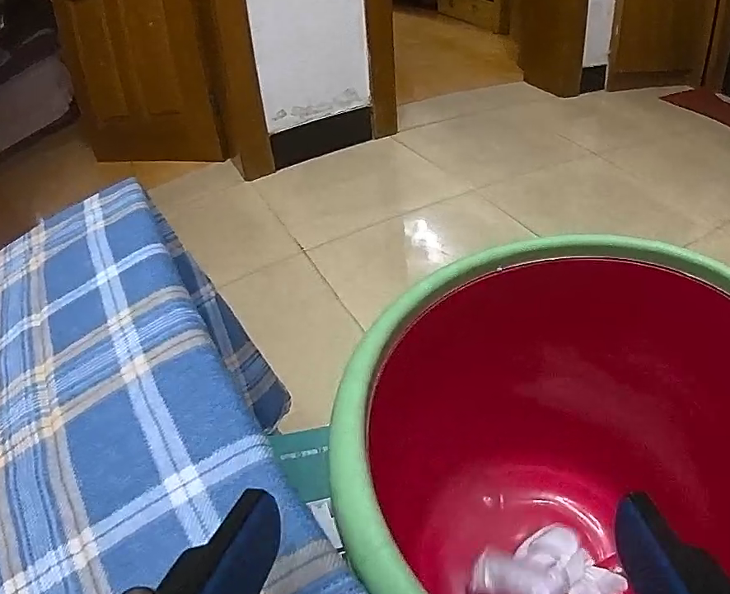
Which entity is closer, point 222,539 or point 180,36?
point 222,539

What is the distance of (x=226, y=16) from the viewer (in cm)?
122.8

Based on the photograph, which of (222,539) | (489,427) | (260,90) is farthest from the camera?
(260,90)

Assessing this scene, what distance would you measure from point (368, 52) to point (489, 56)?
1286mm

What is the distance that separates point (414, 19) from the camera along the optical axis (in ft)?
11.138

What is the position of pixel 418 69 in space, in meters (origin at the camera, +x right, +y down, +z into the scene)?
(0.226, -1.129, 2.327)

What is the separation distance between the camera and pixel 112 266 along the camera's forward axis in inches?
10.49

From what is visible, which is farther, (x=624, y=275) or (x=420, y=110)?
(x=420, y=110)

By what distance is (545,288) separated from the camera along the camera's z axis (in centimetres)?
26.7

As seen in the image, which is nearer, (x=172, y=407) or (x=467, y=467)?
(x=172, y=407)

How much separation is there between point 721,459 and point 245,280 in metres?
1.079

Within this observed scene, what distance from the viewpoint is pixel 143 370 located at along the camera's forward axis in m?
0.203

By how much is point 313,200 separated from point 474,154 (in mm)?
532

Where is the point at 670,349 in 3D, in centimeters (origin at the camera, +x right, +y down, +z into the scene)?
(18.2, 2.8, 26.4)

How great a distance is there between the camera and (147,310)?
23.1cm

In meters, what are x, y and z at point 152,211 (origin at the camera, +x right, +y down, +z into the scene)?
(-0.146, -0.061, 0.324)

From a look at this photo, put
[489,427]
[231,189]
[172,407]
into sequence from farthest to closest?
[231,189]
[489,427]
[172,407]

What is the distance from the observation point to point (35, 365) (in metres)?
0.217

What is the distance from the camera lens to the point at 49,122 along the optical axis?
102.30 inches

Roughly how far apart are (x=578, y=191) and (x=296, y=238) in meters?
0.792

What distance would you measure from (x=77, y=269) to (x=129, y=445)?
149mm

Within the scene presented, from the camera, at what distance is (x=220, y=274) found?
1224 millimetres

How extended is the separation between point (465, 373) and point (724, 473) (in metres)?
0.180
